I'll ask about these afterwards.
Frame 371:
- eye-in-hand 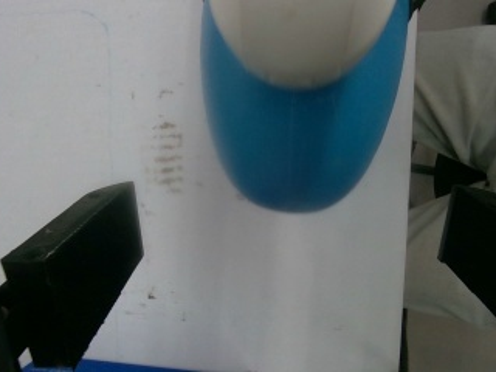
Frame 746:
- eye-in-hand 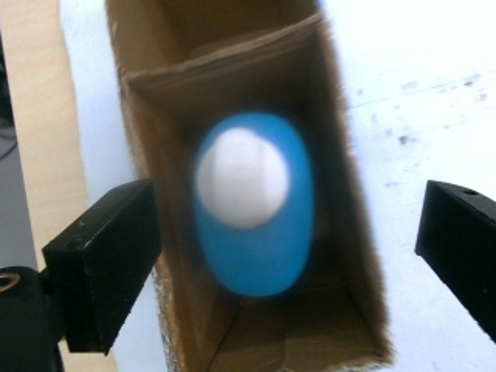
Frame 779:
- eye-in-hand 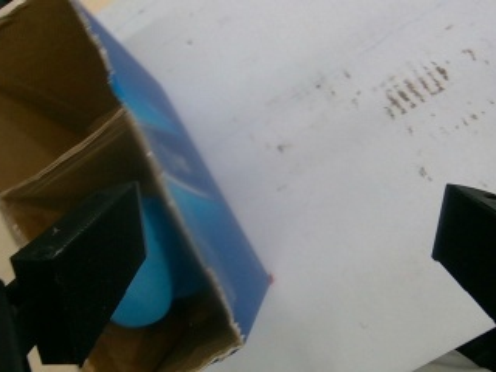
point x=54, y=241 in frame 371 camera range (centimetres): 6.9
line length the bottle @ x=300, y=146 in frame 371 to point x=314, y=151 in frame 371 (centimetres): 0.4
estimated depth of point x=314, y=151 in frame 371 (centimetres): 8.1
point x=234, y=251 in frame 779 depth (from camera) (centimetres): 26.8
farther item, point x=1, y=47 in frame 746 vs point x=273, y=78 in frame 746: point x=1, y=47 in frame 746
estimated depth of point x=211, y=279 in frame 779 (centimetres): 18.8
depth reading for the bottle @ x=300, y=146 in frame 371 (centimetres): 8.0
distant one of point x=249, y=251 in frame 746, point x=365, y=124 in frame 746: point x=365, y=124 in frame 746
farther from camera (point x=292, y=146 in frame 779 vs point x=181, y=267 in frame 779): point x=292, y=146 in frame 779
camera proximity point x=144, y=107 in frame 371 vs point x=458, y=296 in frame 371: point x=144, y=107 in frame 371
